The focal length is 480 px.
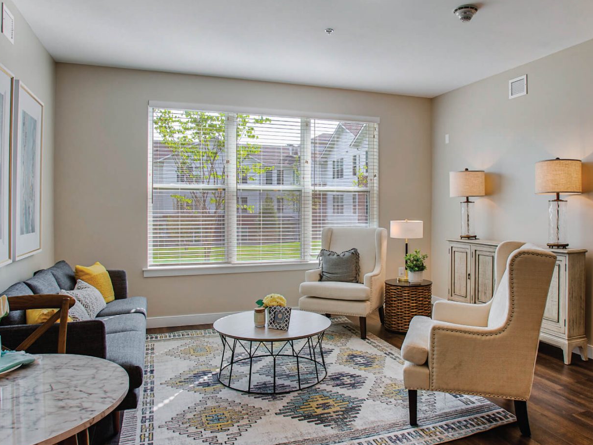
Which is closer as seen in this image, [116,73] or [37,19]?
[37,19]

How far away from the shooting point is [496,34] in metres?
3.66

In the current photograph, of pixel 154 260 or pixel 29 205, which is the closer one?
pixel 29 205

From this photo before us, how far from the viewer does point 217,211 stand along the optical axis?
5357mm

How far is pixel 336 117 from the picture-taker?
562 cm

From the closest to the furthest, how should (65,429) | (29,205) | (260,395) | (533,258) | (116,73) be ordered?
1. (65,429)
2. (533,258)
3. (260,395)
4. (29,205)
5. (116,73)

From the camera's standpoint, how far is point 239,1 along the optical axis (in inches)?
128

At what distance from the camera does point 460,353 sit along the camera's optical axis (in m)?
2.54

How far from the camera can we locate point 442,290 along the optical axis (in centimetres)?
577

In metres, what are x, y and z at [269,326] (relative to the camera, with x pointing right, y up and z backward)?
(-0.17, -0.69, -3.29)

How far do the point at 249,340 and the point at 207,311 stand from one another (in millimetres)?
2253

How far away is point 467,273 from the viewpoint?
476 cm

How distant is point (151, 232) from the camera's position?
517cm

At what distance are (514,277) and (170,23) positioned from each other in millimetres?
2997

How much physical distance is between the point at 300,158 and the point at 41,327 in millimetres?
3724

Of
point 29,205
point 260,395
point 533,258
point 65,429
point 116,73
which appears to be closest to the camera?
point 65,429

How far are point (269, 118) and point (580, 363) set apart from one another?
3.87 meters

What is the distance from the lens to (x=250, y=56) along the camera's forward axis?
4456mm

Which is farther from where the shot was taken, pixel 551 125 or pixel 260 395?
pixel 551 125

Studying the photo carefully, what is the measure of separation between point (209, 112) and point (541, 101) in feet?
10.9

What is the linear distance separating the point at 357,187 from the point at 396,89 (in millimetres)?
1244

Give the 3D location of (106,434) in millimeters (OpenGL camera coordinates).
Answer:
(-1011, -1141, -2744)

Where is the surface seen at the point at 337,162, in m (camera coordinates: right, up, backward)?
(0.50, 0.72, -5.74)
